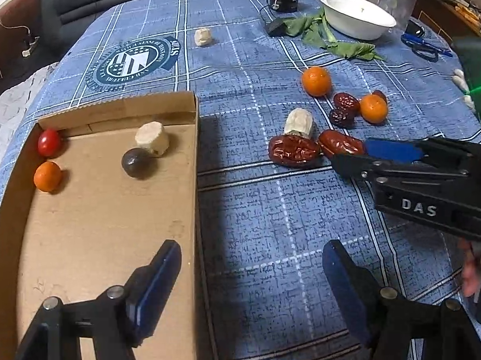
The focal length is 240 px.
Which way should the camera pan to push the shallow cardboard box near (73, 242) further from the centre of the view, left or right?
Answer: right
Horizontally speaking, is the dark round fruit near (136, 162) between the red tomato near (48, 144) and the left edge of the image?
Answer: no
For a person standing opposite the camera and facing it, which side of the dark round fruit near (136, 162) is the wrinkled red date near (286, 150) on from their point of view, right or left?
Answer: left
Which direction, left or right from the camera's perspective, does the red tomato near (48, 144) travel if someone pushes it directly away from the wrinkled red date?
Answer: left
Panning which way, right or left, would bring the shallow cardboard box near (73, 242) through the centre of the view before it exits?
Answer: left
